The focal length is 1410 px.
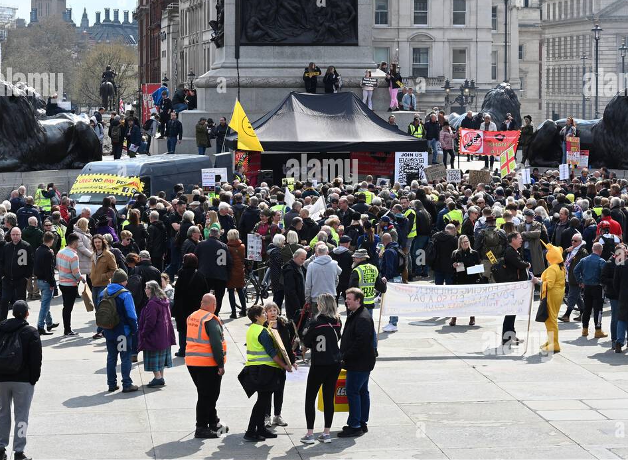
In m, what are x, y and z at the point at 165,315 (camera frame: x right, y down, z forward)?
(-1.66, 0.95, 15.74)

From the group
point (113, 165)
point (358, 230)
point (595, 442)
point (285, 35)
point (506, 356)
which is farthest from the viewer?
point (285, 35)

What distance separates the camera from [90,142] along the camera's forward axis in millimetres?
36434

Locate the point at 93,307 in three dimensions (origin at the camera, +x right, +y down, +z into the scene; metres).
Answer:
(-3.19, 1.13, 20.40)

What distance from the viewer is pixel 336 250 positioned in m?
18.8

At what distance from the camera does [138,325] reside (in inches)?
645

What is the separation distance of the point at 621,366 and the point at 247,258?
7097 mm

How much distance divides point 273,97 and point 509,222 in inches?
746

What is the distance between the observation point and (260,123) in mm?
34620

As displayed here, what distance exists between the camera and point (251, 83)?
37815 mm

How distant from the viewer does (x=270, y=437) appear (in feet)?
45.1

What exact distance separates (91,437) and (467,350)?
6.39 m

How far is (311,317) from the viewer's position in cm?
1610

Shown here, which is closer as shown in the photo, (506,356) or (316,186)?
(506,356)

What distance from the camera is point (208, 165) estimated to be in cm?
3230

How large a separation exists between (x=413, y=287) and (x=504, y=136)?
16.9 m

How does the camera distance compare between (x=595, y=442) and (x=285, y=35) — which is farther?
(x=285, y=35)

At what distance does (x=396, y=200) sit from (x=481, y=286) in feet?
19.2

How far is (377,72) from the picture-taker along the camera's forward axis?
38.4 metres

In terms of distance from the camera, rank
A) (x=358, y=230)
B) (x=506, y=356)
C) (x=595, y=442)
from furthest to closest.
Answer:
(x=358, y=230), (x=506, y=356), (x=595, y=442)

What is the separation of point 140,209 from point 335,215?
388 centimetres

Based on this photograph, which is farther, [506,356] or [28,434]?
[506,356]

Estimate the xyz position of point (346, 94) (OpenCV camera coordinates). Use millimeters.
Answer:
(816, -3440, 35561)
